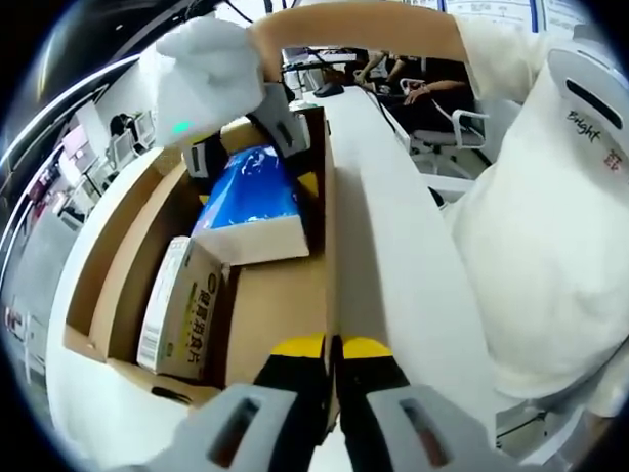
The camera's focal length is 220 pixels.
Prompt: In this picture, how far from the camera is the surface at (x=384, y=146)? In centimetres, please.
Response: 31.6

Prompt: quick q: the surface at (x=403, y=346) under 20 centimeters from the cam?
Response: Yep

Prompt: farther from camera: the surface at (x=158, y=334) or the surface at (x=161, y=121)?
Response: surface at (x=158, y=334)

Prompt: What's the depth of the surface at (x=480, y=363) in this frame? In centimetres, please.
Response: 11.2

Prompt: How far from the surface at (x=403, y=346) is the surface at (x=158, y=334)? In centimetres, please.
Response: 18.3

Prompt: Work out how far the surface at (x=160, y=208) is from the camera's viewpoint. In centimetres, please.
Response: 16.0

Prompt: what is distance between the surface at (x=384, y=146) and the surface at (x=161, y=121)
In centimetres, please.
Response: 31.5

Prompt: Work out how far the surface at (x=456, y=188) is from the camera's viewpoint. In centimetres, please.
Response: 34.6

